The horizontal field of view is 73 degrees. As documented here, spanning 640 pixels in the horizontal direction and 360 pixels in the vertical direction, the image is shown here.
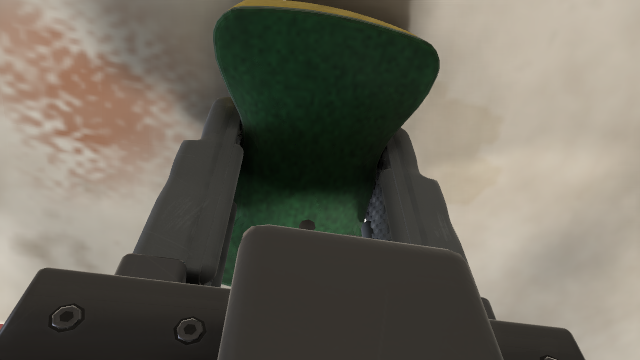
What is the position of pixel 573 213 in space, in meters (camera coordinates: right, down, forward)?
(0.110, 0.014, 0.186)

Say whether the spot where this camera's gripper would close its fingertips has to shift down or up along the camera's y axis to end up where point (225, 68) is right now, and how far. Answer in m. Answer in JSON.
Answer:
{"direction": "up", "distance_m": 0.019}

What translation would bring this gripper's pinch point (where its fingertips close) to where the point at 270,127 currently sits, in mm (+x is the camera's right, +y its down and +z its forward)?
(-10, -3, -29)

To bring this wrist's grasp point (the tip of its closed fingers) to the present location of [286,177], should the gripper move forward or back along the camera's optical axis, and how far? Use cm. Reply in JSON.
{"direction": "back", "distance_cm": 2.3}

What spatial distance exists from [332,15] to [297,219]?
6.4cm

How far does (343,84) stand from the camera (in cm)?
12.4

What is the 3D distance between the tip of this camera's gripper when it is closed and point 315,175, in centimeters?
2.5

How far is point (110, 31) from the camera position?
0.144 m

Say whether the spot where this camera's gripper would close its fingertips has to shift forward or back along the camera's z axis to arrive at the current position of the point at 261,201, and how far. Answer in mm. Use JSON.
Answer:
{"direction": "back", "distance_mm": 18}

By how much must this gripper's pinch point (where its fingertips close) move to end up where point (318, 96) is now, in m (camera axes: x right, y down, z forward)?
(0.004, -0.011, -0.033)

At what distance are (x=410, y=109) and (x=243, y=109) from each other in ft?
0.165

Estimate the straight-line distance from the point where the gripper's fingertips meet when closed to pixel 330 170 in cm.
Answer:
2.6

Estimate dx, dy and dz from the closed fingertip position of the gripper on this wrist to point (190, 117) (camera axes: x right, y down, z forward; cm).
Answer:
(-4.3, -1.0, 0.1)

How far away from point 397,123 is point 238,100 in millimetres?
49

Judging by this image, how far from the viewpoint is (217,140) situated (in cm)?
12.3

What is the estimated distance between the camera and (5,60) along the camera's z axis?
0.146m

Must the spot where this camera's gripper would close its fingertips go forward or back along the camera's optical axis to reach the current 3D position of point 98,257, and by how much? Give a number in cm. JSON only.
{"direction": "forward", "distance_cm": 2.5}

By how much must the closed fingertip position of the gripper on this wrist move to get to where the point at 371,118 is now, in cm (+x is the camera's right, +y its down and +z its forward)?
(2.0, -0.6, -2.8)

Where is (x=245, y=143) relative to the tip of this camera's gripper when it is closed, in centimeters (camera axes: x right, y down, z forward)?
(-1.9, 0.2, -2.3)

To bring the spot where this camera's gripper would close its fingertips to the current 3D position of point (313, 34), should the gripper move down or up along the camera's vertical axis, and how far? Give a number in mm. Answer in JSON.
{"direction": "up", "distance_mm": 27}
